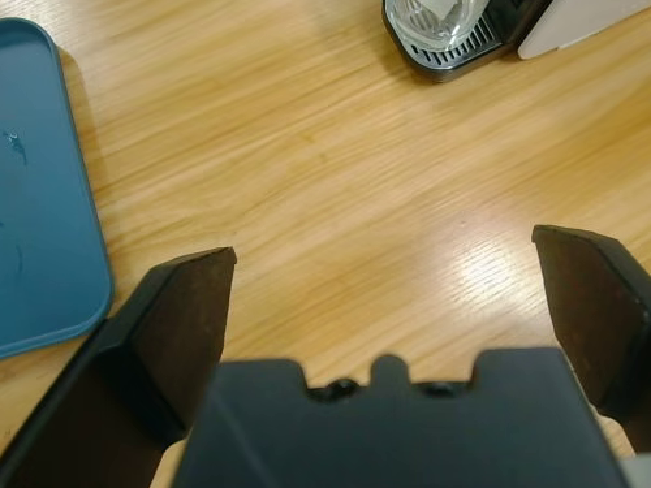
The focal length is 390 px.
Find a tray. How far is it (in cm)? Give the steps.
Pixel: (12, 188)
Edge pixels: (33, 24), (33, 349)
Apparent span = 349 - 24 = 325 px
Actual span ≈ 23.2 cm
Distance from the camera = focal length · actual span / apparent span = 390 · 23.2 / 325 = 27.8 cm
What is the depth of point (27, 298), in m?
0.263
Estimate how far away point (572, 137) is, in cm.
33.2
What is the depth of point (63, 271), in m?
0.267
